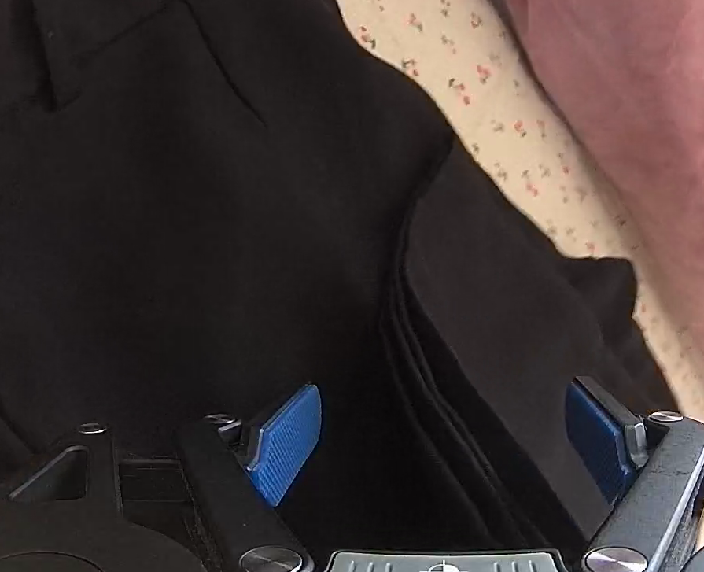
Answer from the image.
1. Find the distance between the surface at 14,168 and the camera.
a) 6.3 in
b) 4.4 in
b) 4.4 in
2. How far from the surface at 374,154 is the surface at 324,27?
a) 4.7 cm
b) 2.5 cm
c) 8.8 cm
a) 4.7 cm
